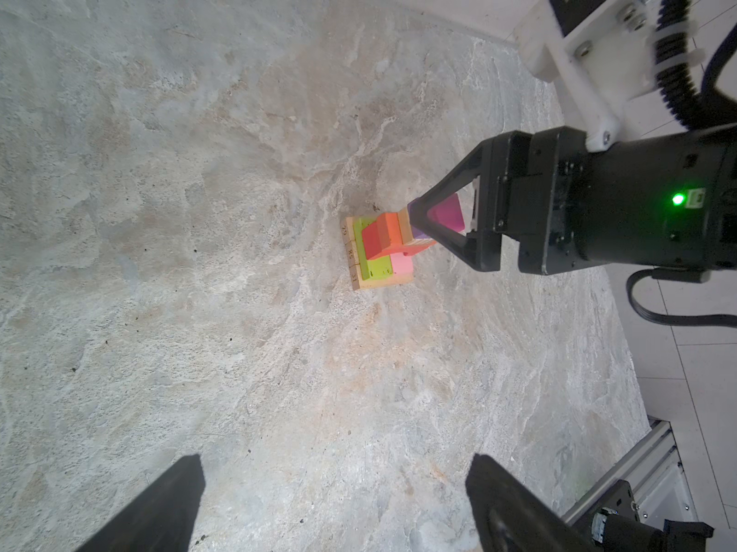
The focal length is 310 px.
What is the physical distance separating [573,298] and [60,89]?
0.709 meters

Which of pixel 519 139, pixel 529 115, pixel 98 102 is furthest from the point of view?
pixel 529 115

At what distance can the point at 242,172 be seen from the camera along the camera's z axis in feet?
0.977

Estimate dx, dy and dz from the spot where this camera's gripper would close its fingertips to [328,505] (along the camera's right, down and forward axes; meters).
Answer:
(-0.027, 0.144, 0.184)

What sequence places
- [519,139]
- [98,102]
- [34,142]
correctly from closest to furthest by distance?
1. [519,139]
2. [34,142]
3. [98,102]

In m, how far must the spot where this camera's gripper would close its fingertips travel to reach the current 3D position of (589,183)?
0.188

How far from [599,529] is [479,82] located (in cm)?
65.4

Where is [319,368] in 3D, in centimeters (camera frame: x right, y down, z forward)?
(-5.0, 8.7, 29.7)

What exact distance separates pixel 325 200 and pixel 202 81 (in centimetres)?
15.9

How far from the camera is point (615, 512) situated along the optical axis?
484mm

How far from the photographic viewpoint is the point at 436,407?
36.6 centimetres

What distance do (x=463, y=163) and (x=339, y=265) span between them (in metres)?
0.160

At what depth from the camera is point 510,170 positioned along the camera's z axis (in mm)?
196

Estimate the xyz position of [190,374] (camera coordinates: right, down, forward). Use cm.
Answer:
(-14.8, 7.6, 23.7)

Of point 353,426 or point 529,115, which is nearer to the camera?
point 353,426

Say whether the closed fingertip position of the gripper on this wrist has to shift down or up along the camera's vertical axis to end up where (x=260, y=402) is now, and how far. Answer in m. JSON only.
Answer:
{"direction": "down", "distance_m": 0.050}

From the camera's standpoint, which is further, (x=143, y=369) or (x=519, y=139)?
(x=143, y=369)

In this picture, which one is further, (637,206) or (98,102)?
(98,102)

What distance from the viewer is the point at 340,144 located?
1.211ft

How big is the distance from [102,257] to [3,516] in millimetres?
170

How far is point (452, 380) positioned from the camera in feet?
1.272

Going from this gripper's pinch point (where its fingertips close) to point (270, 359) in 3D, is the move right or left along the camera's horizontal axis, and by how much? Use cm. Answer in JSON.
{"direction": "left", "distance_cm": 8.1}

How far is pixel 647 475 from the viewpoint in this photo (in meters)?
0.566

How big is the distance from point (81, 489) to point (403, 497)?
11.07 inches

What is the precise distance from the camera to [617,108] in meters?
0.183

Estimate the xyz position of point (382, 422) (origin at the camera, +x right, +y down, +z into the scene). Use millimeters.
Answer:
(13, 146, 323)

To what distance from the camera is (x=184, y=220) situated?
10.23 inches
